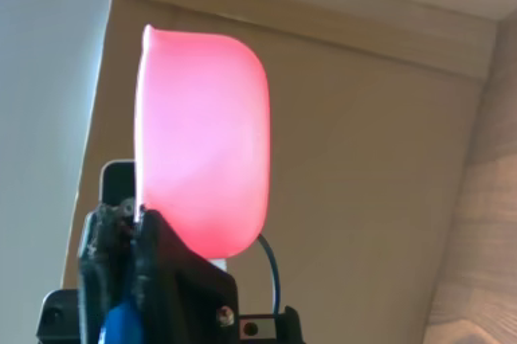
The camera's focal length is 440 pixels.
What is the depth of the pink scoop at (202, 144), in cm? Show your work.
Actual size ≈ 6.1 cm
Opposite edges: (202, 34), (202, 255)
Size in pixels = 255 − 34 = 221 px
Depth = focal length × actual size ÷ size in pixels = 440 × 6.1 ÷ 221 = 12.1 cm
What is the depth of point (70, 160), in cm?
208.2
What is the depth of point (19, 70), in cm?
206.2
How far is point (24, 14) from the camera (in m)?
2.05
